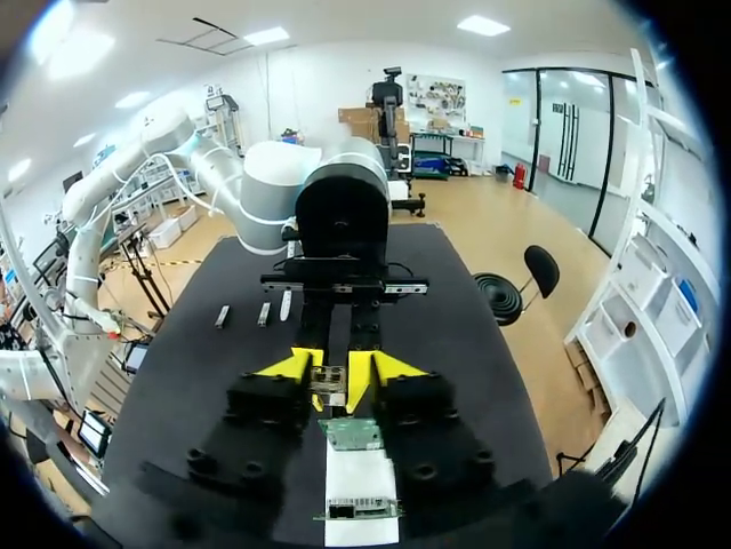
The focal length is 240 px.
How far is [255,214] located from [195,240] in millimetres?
2678

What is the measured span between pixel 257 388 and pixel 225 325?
40.2 centimetres

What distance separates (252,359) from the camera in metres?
0.348

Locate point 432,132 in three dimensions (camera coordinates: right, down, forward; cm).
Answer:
(129.4, -213.4, 323.6)

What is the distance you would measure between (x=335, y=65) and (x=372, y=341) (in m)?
3.795

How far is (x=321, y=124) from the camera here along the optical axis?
10.106ft

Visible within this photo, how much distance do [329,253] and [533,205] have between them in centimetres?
373.6

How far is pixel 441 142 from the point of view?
336.7 centimetres

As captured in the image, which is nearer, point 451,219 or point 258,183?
point 258,183

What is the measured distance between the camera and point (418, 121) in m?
3.230

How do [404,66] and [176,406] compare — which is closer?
[176,406]

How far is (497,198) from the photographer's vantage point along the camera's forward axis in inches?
110.61

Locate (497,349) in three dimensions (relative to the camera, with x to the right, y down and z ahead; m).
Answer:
(0.241, 0.135, 0.326)

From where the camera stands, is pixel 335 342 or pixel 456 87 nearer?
pixel 335 342

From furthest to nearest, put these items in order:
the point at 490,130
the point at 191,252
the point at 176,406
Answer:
the point at 490,130 > the point at 191,252 > the point at 176,406

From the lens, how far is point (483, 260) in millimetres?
1742

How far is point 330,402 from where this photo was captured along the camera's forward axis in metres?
0.118

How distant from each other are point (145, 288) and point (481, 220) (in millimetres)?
3095

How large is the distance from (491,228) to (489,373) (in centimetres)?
229.6

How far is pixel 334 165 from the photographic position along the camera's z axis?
0.167 meters

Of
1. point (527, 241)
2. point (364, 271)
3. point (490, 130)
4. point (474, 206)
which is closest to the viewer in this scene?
point (364, 271)

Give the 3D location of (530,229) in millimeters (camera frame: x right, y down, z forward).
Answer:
(2001, -418, 2114)

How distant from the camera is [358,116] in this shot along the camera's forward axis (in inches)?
110.19
